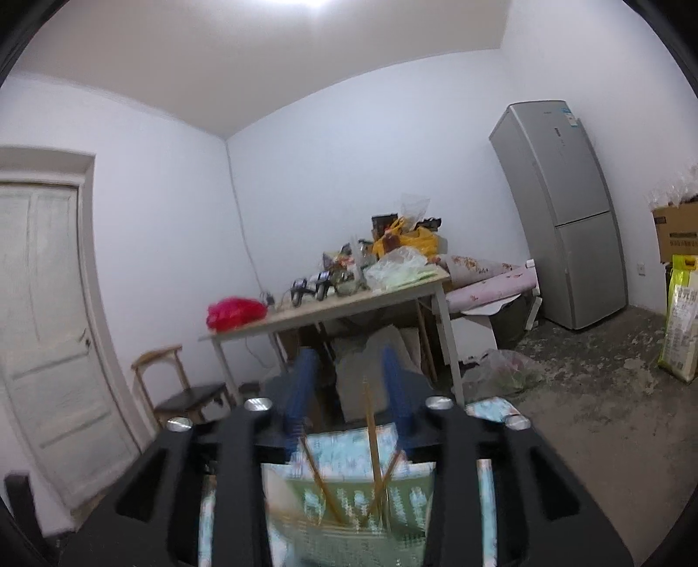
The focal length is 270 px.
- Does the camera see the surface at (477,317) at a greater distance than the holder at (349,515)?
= yes
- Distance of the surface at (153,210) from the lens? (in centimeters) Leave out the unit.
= 156.0
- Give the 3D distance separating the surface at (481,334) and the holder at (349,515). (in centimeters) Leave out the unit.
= 167.6
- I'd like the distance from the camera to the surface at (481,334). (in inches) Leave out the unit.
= 62.9
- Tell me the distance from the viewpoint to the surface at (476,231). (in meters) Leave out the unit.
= 1.985
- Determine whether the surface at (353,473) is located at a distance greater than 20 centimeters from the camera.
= yes
